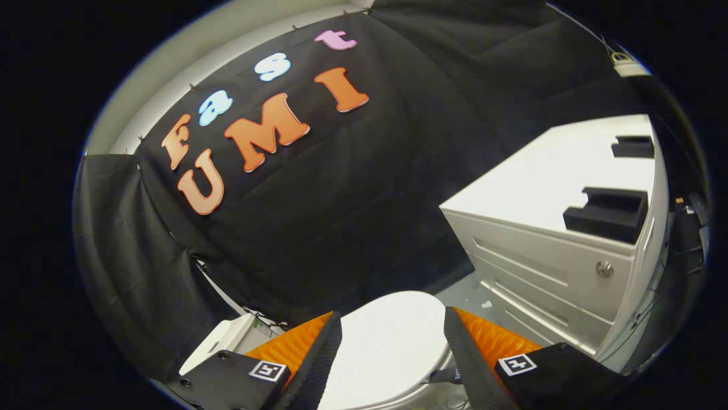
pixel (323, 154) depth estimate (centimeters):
76.5
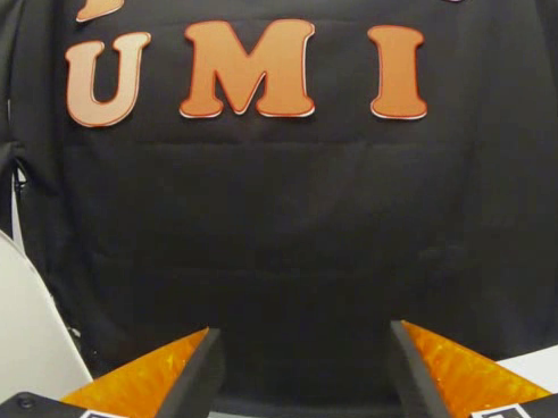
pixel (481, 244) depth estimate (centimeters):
108.1
